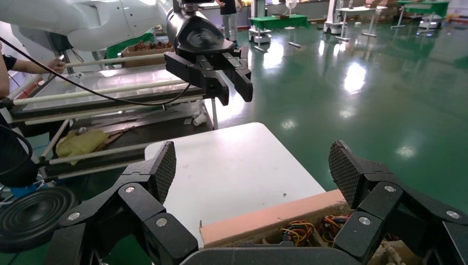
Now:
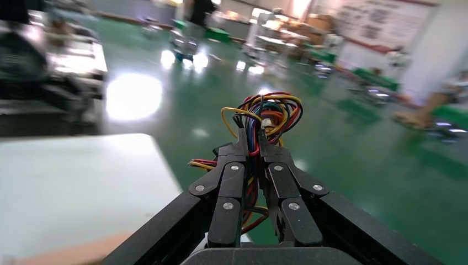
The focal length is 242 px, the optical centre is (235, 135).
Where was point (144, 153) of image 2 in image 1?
[262, 138]
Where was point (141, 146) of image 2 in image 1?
[258, 131]
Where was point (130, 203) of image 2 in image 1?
[264, 184]
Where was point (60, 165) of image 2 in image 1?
[197, 156]
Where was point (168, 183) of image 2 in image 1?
[293, 163]
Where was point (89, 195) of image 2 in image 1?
[227, 178]
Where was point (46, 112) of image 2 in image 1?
[167, 119]
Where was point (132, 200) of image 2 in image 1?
[265, 181]
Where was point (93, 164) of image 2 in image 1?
[222, 152]
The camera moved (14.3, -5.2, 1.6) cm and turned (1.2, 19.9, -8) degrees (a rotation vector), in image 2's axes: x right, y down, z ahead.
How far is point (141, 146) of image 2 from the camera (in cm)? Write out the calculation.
Match in image 1: (258, 131)
Lens distortion: small
Corrected for the turn = (258, 131) rotated by (-1.2, -19.9, 8) degrees = (173, 133)
Parallax in x = 173 - 141 = 32 px
Pixels from centre = 173 - 235 = -62 px
Depth = (focal length * move right - pixels from centre * move ahead) / parallax = (242 * 14.3 - (-62) * 1.6) / 32 = (3460.6 - (-99.2)) / 32 = 3559.8 / 32 = 111.2 cm
